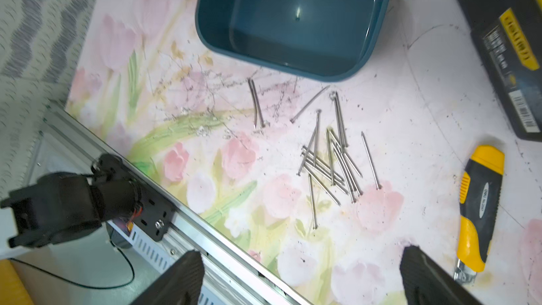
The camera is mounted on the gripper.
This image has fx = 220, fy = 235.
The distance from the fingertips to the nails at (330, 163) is 22.6cm.
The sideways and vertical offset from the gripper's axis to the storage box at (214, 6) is 12.7cm left and 9.6cm up.
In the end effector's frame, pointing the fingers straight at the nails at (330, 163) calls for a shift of 4.1cm right and 8.9cm down.
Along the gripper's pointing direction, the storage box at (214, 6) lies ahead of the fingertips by 30.6cm.
